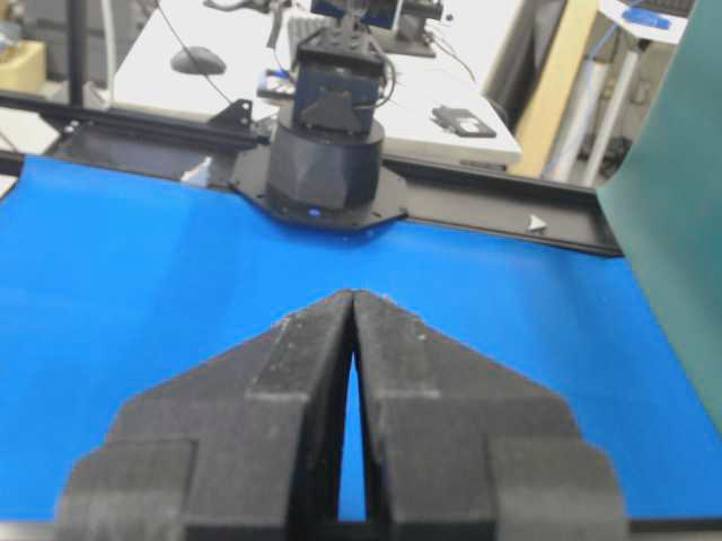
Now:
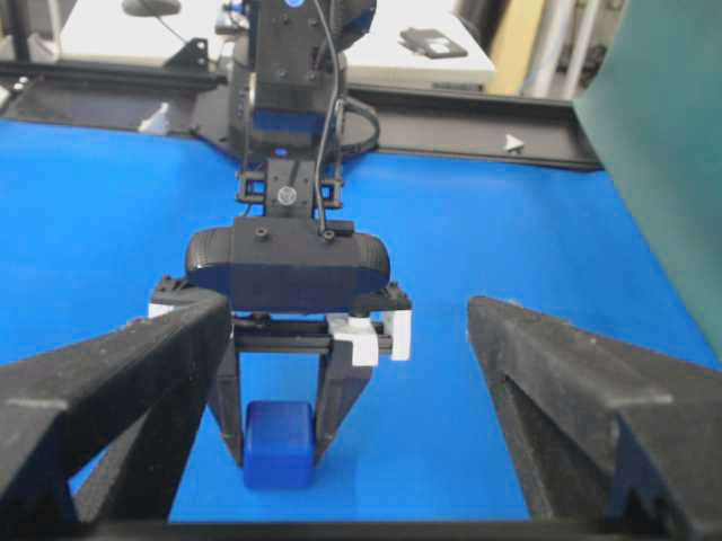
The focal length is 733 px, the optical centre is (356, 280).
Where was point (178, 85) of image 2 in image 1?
[221, 141]
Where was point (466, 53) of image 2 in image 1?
[494, 134]
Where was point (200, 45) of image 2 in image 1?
[244, 106]
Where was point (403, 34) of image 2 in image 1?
[435, 111]
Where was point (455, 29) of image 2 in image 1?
[484, 111]
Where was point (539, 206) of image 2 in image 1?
[559, 287]
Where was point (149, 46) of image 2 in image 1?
[195, 102]
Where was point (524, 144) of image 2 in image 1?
[546, 226]
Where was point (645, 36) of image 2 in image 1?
[670, 134]
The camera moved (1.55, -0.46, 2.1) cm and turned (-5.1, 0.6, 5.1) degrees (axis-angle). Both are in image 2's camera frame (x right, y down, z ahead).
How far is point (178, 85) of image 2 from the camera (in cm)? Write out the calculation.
Match in image 1: (221, 141)
Lens distortion: small
With the camera's turn undone = (221, 141) rotated by (5.1, -0.6, -5.1) degrees = (195, 85)
Disparity in x = 195 - 178 = 17 px
Pixels from centre = 195 - 356 = -161 px
Depth = (focal length * move right - pixels from centre * move ahead) / disparity = (733 * 1.55 - (-161) * 2.1) / 17 = (1136.15 - (-338.1)) / 17 = 1474.25 / 17 = 86.7 cm
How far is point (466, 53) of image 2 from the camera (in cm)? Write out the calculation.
Match in image 1: (494, 134)
Lens distortion: small
With the camera's turn undone = (494, 134) rotated by (5.1, -0.6, -5.1) degrees = (472, 53)
Disparity in x = 472 - 466 = 6 px, too small to triangulate
Depth ~ 120.2 cm
